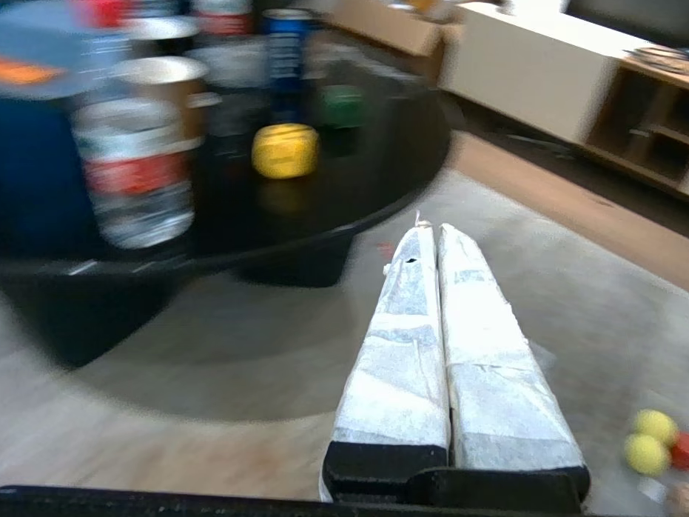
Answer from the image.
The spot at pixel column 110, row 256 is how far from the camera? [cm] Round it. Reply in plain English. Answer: 46 cm or so.
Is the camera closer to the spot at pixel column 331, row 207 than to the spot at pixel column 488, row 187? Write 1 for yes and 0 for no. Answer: 1
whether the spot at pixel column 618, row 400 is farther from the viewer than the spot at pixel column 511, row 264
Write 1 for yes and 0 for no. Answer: 0
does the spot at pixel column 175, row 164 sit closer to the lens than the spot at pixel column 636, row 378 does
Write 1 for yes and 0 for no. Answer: 1
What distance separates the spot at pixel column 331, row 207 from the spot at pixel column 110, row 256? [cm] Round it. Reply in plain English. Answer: About 23 cm apart.
